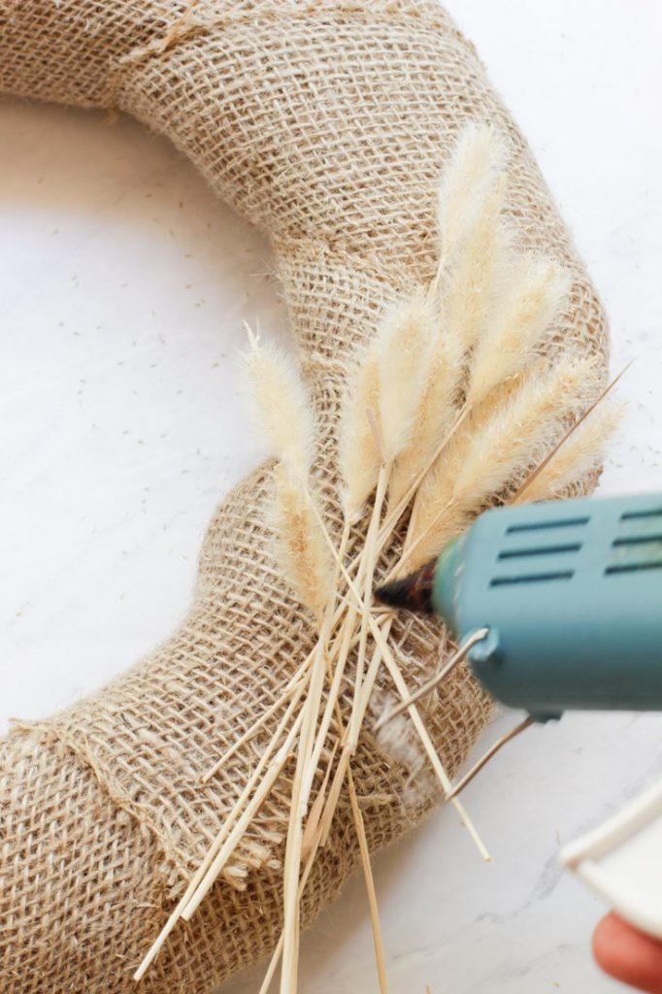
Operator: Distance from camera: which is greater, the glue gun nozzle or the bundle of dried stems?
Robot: The bundle of dried stems.
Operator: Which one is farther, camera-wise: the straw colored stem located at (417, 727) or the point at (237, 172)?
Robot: The point at (237, 172).
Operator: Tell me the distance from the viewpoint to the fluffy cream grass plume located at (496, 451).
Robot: 334 mm.
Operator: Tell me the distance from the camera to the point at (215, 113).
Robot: 400 mm.
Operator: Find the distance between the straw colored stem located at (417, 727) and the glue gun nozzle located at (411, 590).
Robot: 46 mm.
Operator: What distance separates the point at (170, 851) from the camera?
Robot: 341 mm.
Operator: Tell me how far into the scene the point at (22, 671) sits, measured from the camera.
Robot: 419 mm.
